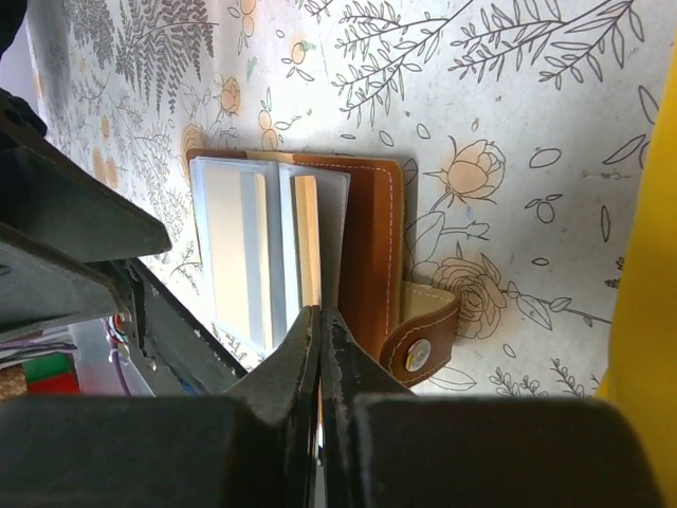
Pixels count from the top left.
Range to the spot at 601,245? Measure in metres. About 0.113m from the camera.
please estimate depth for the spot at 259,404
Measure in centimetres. About 7.1cm from the camera.
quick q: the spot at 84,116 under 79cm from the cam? Yep
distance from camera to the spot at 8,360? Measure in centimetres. It's 71.5cm away.
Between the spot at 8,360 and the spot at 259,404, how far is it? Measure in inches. About 33.2in apart.
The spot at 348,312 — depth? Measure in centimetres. Somewhere near 17.5cm.
